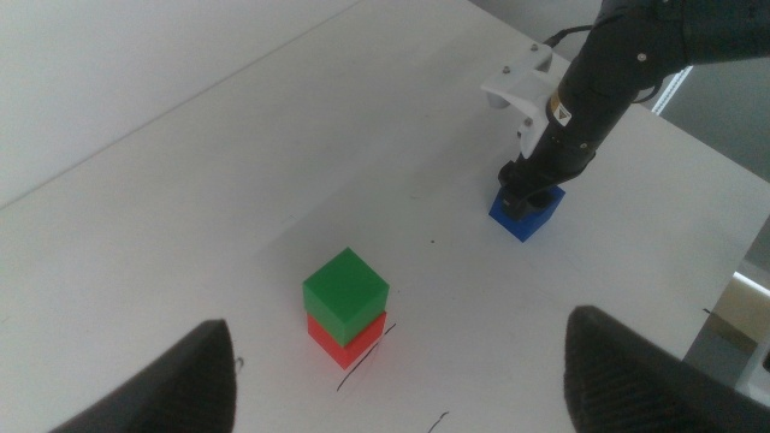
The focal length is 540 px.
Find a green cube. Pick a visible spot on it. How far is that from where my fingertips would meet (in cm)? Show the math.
Where the fingertips would meet: at (408, 350), depth ≈ 11.9 cm
Green cube: at (345, 289), depth ≈ 42.5 cm
Ahead = object depth - fingertip depth = 42.5 - 11.9 = 30.6 cm
Right of the fingertips ≈ -3.9 cm
Down from the fingertips ≈ 2.6 cm
Straight-line distance = √(ahead² + right² + down²) = √(30.6² + (-3.9)² + 2.6²) = 31.0 cm
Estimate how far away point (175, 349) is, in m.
0.101
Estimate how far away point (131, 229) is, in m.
0.583
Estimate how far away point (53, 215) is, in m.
0.585
